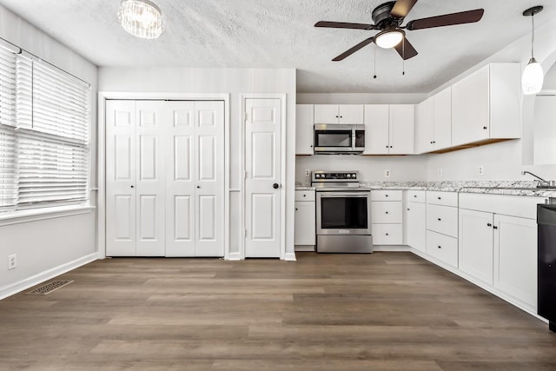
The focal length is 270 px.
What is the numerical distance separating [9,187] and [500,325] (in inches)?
159

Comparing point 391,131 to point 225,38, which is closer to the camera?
point 225,38

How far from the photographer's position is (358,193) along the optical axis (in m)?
3.81

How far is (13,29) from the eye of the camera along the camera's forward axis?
2365 millimetres

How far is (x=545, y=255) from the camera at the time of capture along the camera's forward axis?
1.76m

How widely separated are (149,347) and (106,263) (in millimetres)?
2125

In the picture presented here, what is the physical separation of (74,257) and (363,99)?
4550 millimetres

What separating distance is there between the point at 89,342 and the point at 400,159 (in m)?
4.40

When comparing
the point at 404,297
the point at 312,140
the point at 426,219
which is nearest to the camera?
the point at 404,297

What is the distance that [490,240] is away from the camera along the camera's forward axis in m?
2.34

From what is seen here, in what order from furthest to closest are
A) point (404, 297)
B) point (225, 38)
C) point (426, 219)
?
1. point (426, 219)
2. point (225, 38)
3. point (404, 297)

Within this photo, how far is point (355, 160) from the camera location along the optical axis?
14.4 feet

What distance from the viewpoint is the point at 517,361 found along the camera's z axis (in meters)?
1.47

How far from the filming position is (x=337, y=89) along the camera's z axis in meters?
4.23

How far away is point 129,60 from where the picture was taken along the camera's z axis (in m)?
3.24

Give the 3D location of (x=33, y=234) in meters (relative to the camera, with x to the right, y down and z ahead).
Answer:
(-2.32, 0.46, 2.54)

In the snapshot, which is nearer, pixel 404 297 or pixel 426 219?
pixel 404 297

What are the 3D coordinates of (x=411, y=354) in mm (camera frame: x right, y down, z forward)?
(760, 960, 1525)

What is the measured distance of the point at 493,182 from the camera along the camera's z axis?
302 centimetres

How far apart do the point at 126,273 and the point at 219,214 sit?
1.20 m

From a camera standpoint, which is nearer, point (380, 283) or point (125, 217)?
point (380, 283)

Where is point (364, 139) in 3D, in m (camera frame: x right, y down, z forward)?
(1.30, -0.69, 4.04)

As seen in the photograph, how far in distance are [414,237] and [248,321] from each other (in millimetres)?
2717
